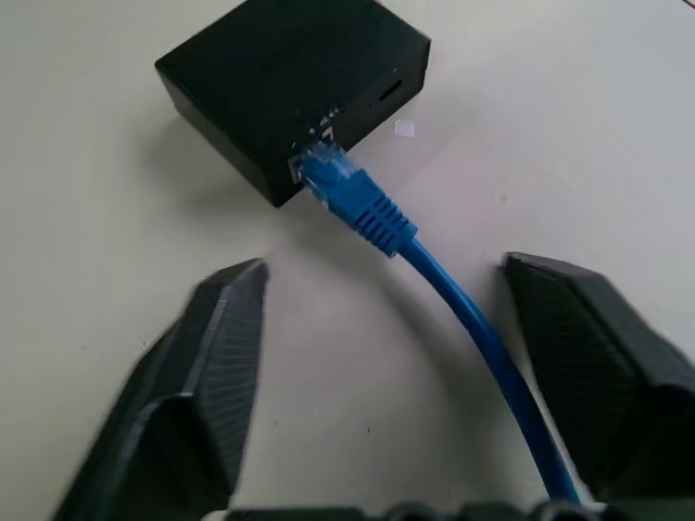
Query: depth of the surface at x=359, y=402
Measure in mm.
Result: 93
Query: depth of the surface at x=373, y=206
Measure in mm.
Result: 94
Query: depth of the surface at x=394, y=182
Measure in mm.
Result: 113
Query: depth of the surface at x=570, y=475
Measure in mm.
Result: 79
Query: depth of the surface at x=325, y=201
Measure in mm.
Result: 98
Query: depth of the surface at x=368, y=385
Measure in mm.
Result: 95
